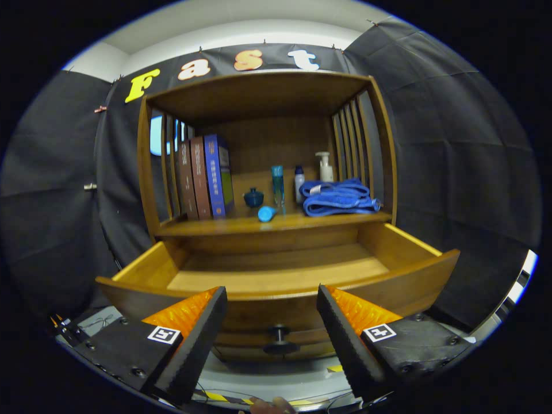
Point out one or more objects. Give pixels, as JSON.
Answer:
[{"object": "person", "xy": [273, 405]}]

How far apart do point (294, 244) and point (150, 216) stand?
1.181ft

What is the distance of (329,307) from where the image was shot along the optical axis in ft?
0.326

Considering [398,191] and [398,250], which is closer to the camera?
[398,250]

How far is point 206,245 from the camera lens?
0.470 m

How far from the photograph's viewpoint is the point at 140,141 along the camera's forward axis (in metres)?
0.306

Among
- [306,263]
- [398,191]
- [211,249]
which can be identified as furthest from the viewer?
[398,191]

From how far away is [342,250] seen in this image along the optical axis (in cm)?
45.0

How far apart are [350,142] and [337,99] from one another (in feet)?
0.551

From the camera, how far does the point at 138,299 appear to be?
0.421 feet

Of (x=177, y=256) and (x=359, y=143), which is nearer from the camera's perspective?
(x=177, y=256)

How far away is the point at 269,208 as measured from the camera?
0.427 meters

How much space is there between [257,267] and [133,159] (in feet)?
3.597

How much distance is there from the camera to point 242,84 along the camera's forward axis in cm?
33.7

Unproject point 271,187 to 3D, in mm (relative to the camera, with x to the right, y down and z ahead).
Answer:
(-18, -82, 692)

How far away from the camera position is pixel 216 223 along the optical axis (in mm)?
428

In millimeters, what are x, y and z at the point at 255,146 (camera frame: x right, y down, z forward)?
(-74, -259, 663)

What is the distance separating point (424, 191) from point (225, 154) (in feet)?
3.014
